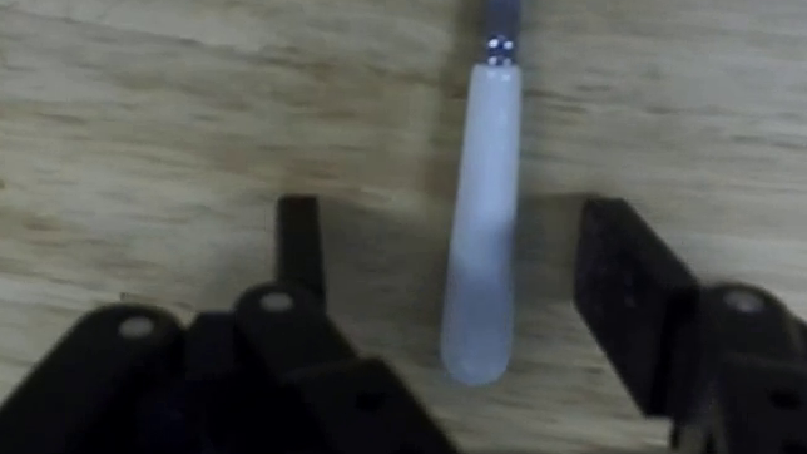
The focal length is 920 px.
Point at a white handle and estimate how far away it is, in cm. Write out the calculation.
Pixel: (478, 306)
Edges: (475, 384), (489, 66)
Size in the image = sqrt((489 - 475)^2 + (384 - 66)^2) = 318 px
Actual size ≈ 5.9 cm
Depth = focal length * actual size / size in the image = 920 * 5.9 / 318 = 17.1 cm
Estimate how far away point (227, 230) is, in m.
0.172
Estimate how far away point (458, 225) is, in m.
0.166
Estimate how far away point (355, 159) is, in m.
0.168
